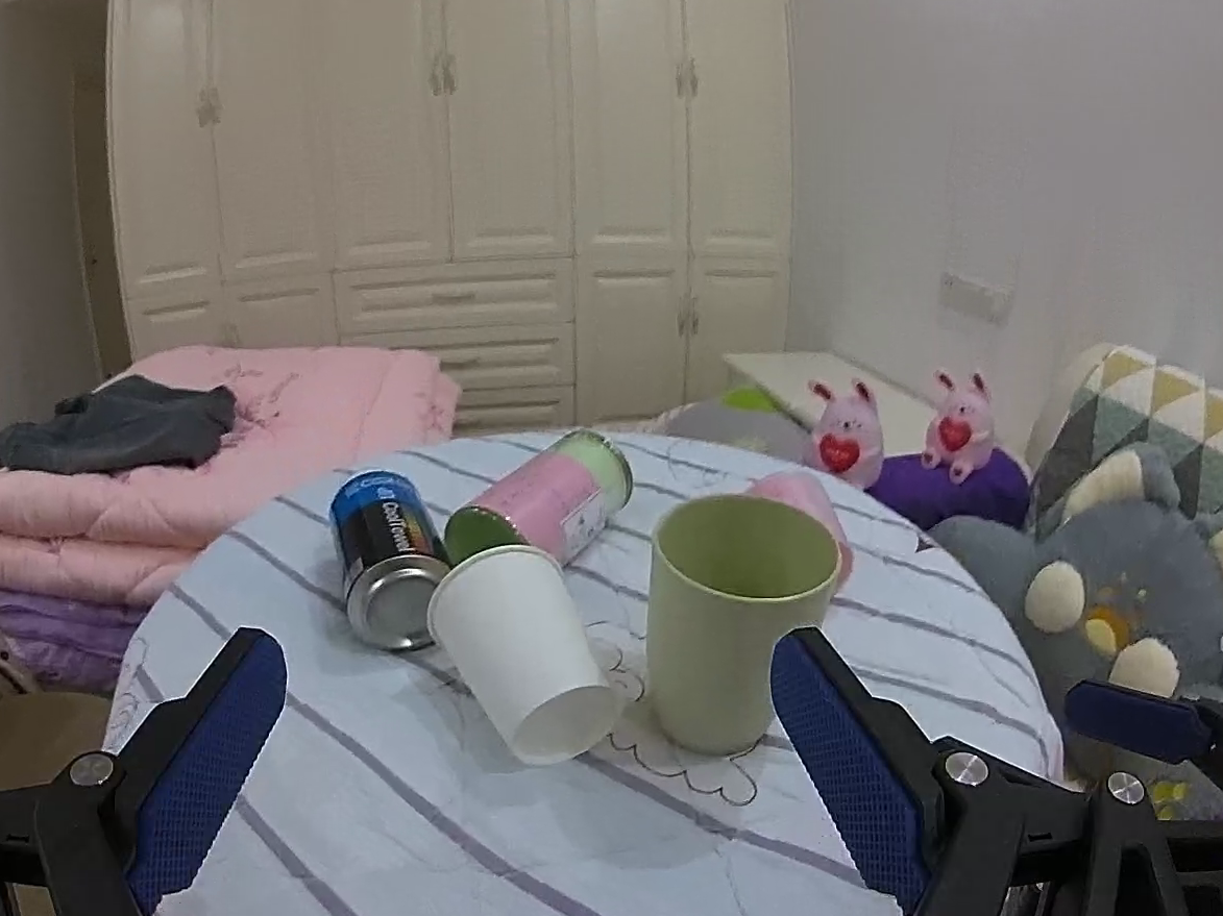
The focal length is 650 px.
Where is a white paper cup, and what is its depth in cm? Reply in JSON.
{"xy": [523, 651], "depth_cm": 25.9}
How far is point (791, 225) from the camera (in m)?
2.027
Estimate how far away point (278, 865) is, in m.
0.202
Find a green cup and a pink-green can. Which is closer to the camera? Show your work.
Green cup: pixel (732, 620), depth ≈ 21.7 cm
Pink-green can: pixel (543, 504), depth ≈ 37.5 cm
Depths: 21.7 < 37.5
Closer to the camera: green cup
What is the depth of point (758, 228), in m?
2.027
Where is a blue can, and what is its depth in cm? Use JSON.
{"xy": [388, 552], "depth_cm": 32.4}
